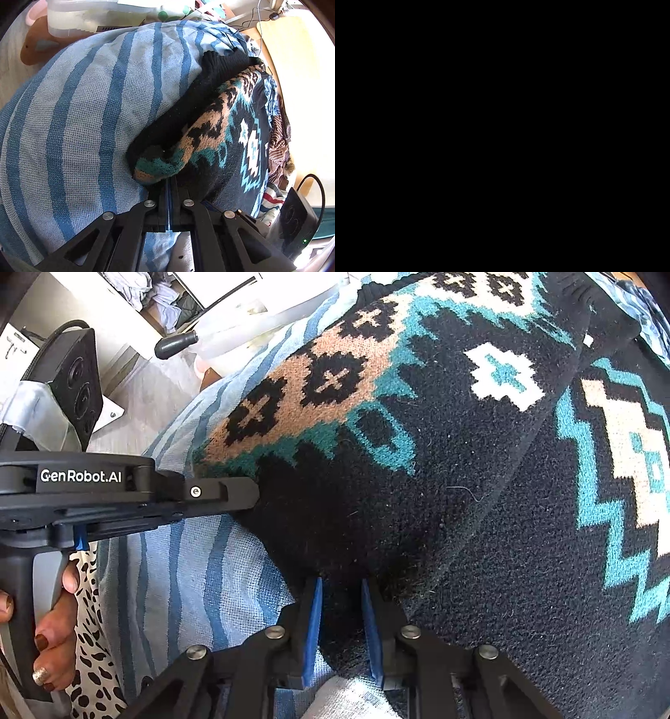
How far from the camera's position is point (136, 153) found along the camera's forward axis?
3.81 inches

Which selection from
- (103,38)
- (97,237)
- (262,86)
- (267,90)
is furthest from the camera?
(267,90)

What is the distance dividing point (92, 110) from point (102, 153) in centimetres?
3.2

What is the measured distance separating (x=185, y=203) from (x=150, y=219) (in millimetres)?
25

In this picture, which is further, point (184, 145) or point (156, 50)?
point (156, 50)

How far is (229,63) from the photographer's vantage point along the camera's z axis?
18.5cm

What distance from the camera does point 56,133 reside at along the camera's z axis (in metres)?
0.065

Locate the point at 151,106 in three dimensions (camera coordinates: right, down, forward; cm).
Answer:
(-1.4, -2.6, 11.0)

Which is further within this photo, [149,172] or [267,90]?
[267,90]

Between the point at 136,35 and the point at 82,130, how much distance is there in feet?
0.460

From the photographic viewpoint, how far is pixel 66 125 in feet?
0.231

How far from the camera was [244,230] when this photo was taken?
4.7cm

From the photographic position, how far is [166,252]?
130mm

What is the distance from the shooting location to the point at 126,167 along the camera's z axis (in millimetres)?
97

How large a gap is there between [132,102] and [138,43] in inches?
3.40

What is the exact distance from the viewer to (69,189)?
0.218 feet

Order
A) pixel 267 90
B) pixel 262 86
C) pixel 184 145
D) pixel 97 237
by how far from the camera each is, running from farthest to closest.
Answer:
pixel 267 90, pixel 262 86, pixel 184 145, pixel 97 237

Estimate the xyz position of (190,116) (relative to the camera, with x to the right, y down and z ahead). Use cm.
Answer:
(2.2, -2.0, 12.5)

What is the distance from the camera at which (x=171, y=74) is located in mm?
131

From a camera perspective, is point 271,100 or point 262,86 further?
point 271,100

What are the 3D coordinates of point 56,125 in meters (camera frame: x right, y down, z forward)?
(-0.077, -0.008, 0.066)

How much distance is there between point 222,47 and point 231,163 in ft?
0.743

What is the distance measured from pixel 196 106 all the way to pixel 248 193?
0.297 metres
